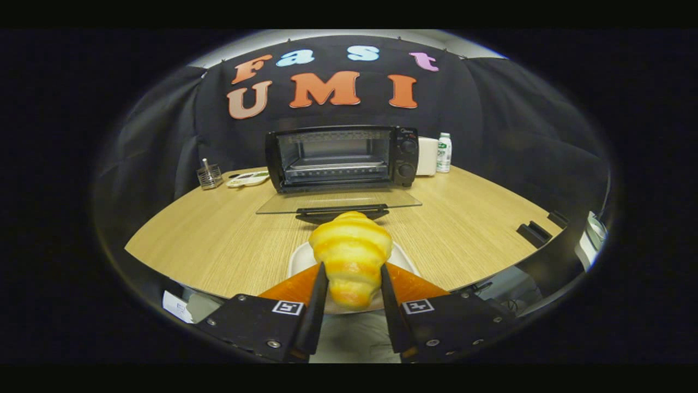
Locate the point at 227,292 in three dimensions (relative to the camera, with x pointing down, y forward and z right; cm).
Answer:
(12.1, 13.0, -14.5)

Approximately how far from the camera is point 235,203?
388 millimetres

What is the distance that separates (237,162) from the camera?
2.849ft

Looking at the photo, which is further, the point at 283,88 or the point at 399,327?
the point at 283,88

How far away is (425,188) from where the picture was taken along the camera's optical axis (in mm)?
474

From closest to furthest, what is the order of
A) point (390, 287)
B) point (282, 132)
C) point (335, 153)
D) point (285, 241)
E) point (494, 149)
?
point (390, 287), point (285, 241), point (282, 132), point (335, 153), point (494, 149)

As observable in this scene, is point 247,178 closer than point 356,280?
No

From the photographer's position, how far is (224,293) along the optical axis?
128 millimetres

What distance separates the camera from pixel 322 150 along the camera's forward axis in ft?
1.79

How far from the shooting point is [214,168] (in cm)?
55.0

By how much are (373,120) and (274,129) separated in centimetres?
52.7

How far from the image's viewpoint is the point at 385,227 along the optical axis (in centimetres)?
28.1

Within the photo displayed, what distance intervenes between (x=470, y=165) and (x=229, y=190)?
126.2cm

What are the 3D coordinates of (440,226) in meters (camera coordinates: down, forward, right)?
(0.052, 0.279, 0.151)

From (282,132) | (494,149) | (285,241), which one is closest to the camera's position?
(285,241)

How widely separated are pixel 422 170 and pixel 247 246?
21.48 inches

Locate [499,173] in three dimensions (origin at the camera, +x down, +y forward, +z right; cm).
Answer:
(-22.6, 93.3, 106.8)

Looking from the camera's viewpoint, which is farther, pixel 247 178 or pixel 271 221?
pixel 247 178

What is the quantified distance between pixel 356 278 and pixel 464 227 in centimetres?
24.9

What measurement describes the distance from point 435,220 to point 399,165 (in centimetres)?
17.9

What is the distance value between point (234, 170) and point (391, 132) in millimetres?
978

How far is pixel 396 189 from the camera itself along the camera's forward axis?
45.1 cm

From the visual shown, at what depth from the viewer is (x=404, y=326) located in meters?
0.06
